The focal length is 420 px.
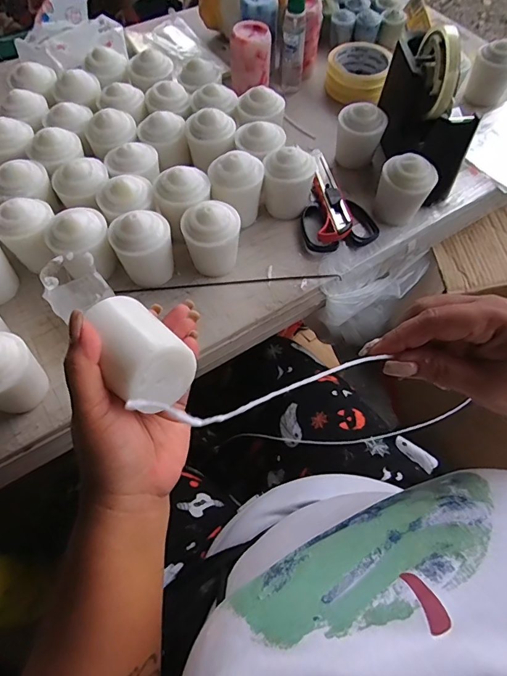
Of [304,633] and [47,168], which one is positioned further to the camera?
[47,168]

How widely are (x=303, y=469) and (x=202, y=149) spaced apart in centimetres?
38.5

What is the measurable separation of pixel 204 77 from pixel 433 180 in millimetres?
311

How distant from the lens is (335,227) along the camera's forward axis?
45.0 centimetres

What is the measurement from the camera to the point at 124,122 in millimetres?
482

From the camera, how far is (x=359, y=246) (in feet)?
1.535

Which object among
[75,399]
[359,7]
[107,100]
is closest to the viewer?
[75,399]

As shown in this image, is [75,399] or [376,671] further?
[75,399]

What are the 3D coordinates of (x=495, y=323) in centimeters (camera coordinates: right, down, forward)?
(13.9, -0.8, 24.1)

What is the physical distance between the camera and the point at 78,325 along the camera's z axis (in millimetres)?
242

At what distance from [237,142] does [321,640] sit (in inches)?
18.25

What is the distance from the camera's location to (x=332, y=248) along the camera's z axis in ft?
1.501

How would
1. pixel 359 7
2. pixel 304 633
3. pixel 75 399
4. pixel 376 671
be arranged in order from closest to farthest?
1. pixel 376 671
2. pixel 304 633
3. pixel 75 399
4. pixel 359 7

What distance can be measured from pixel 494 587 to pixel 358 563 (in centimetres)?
6.5

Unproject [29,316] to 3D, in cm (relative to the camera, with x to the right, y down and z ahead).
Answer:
(-22.6, -2.1, 42.2)

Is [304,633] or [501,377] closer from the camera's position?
[304,633]

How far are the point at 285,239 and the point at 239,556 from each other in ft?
1.049

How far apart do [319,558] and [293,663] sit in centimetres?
5.8

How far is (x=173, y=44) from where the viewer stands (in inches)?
25.05

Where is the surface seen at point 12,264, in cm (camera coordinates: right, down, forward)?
(-24.5, -7.4, 42.6)

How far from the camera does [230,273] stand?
0.449m

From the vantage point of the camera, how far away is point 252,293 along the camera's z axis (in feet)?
1.428

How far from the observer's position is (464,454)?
1.752 feet
